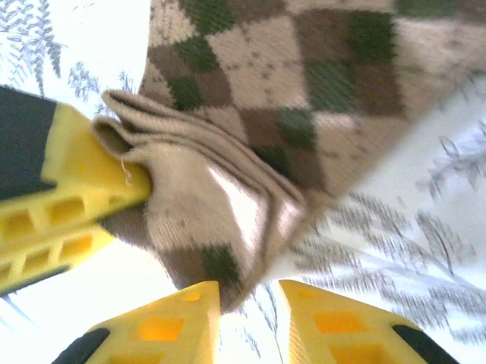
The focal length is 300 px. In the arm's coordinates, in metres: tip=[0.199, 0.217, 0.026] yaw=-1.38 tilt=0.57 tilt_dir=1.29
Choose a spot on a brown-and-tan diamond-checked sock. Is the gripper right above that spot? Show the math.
Brown-and-tan diamond-checked sock: pixel (316, 83)
Spot straight below the gripper: (258, 284)
Error right in the picture ~ 0.015 m
Error up in the picture ~ 0.064 m
Picture right, in the arm's axes = (cos(yaw), sin(yaw)) = (cos(-1.38), sin(-1.38)) = (0.190, -0.982)
Picture up, in the arm's axes = (-sin(yaw), cos(yaw)) = (0.982, 0.190)
Move = error right * picture right + error up * picture up = 0.015 * (0.190, -0.982) + 0.064 * (0.982, 0.190) = (0.066, -0.003) m
Goal = tip + move = (0.199, 0.217) + (0.066, -0.003) = (0.265, 0.214) m
Distance to move = sqrt(0.066**2 + (-0.003)**2) = 0.066 m
Lined up (within 0.02 m)? 0.066 >= 0.02, so no
